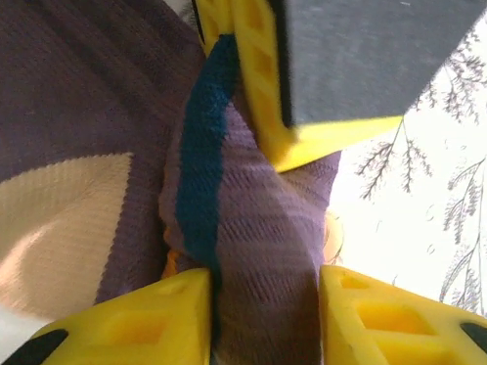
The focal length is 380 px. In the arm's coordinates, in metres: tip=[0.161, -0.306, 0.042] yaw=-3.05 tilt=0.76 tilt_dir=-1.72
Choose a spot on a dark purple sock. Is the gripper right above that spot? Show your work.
Dark purple sock: pixel (59, 59)
Going straight down, the gripper lands at: (263, 286)
Error right in the picture ≈ -0.058 m
Error up in the picture ≈ 0.065 m
Picture right, in the arm's axes = (cos(yaw), sin(yaw)) = (cos(-3.05), sin(-3.05)) = (-0.996, -0.091)
Picture up, in the arm's axes = (-sin(yaw), cos(yaw)) = (0.091, -0.996)
Move = error right · picture right + error up · picture up = -0.058 · (-0.996, -0.091) + 0.065 · (0.091, -0.996) = (0.064, -0.059) m
Target = tip + move = (0.161, -0.306) + (0.064, -0.059) = (0.225, -0.365) m
Distance to move = √(0.064² + (-0.059)²) = 0.087 m
Lined up (within 0.02 m)? 0.087 ≥ 0.02, so no
